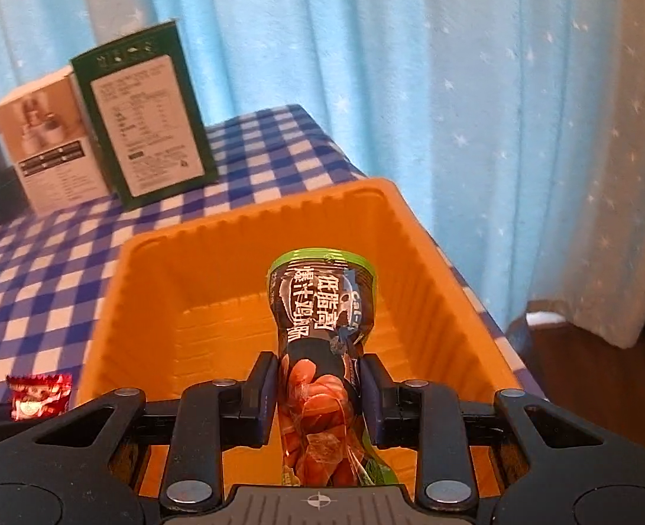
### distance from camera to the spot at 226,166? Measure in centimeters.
56.7 cm.

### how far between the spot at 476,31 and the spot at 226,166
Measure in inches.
19.4 in.

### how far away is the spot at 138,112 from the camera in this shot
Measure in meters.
0.453 m.

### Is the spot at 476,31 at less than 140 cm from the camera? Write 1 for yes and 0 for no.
1

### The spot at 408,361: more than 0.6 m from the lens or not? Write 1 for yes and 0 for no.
0

